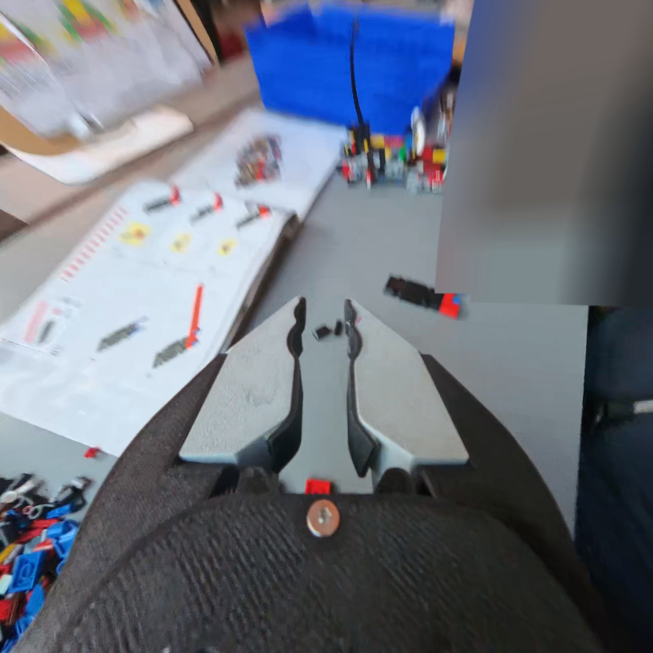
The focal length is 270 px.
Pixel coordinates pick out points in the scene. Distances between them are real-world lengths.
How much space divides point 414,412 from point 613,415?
0.270 meters

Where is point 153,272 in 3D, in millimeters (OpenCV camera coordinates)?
(-170, -53, 269)

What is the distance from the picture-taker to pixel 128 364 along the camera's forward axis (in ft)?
0.730

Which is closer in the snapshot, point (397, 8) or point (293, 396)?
point (293, 396)

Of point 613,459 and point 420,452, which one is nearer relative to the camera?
point 420,452

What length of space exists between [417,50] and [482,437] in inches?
27.08

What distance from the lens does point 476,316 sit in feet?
0.862

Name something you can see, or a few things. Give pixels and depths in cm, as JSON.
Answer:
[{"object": "grey table", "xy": [495, 353], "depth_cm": 24.2}, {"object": "brown wooden table strip", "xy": [226, 99], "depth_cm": 52.0}]

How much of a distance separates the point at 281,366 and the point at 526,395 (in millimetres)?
226

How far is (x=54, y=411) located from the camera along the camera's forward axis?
20.8 centimetres

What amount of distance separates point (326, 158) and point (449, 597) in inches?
18.31

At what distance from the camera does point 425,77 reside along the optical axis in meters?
0.511

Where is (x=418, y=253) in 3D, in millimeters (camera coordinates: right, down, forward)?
(103, -82, 307)

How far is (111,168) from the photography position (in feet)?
1.280

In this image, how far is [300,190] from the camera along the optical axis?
14.18 inches

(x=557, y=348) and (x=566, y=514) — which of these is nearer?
(x=566, y=514)

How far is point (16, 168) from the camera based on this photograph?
1.266ft

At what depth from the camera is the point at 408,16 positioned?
1.542 ft
